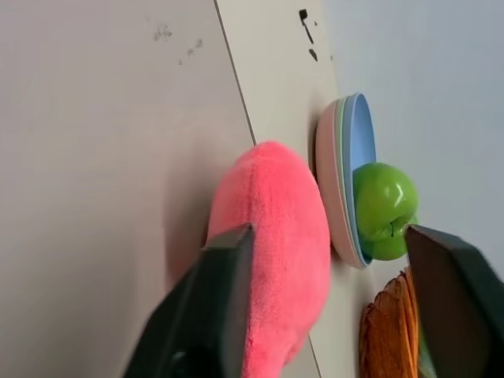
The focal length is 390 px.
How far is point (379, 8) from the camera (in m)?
0.565
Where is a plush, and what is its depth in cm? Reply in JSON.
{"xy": [267, 192], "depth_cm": 13.6}
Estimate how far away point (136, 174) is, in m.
0.130
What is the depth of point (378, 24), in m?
0.573
